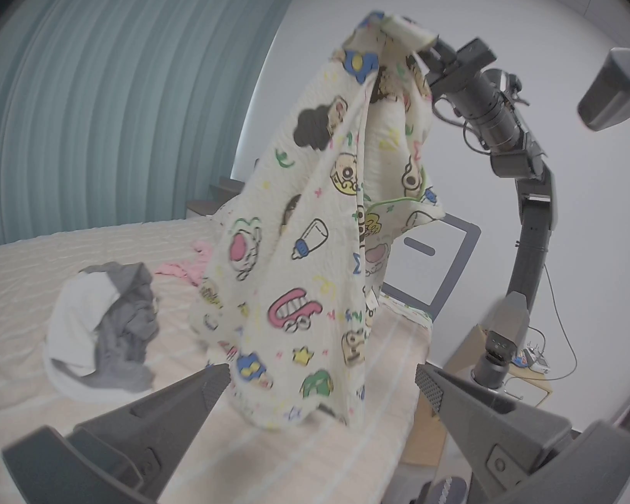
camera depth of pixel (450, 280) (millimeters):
794
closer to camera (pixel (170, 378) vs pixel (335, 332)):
pixel (335, 332)
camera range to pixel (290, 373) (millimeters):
197
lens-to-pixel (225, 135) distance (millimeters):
1435
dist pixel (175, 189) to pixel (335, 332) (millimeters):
1637
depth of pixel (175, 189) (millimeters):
1300
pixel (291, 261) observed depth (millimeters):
175
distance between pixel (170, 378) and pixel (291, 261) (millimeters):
371
